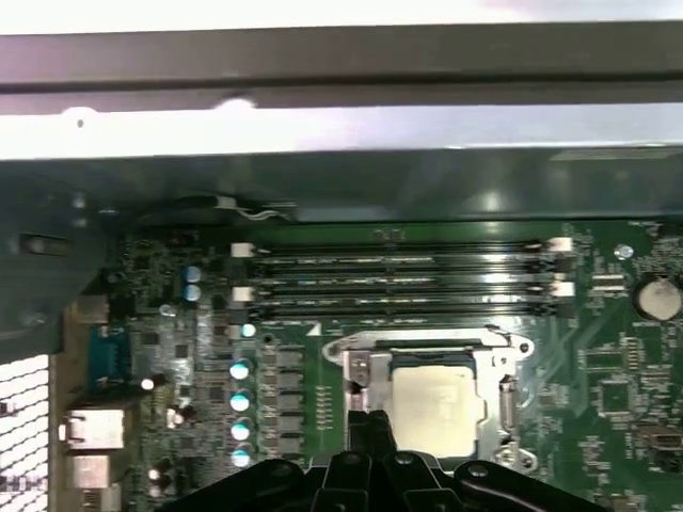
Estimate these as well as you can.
Question: Please identify which of the point at (x=347, y=127) and the point at (x=418, y=404) is nearest the camera.
Answer: The point at (x=347, y=127)

Question: If I'm looking through this camera, how far away is the point at (x=442, y=322) in centimeters?
Answer: About 20.7 cm

Question: How far off is the point at (x=347, y=496) from the point at (x=306, y=403) in centimeters?
Answer: About 11.9 cm

Question: What distance is the point at (x=306, y=403) from the camera at in centimeters?
Answer: About 20.6 cm

Question: Find the distance between the point at (x=362, y=353) and the camera. Give it in centimeters.
Answer: About 20.3 cm

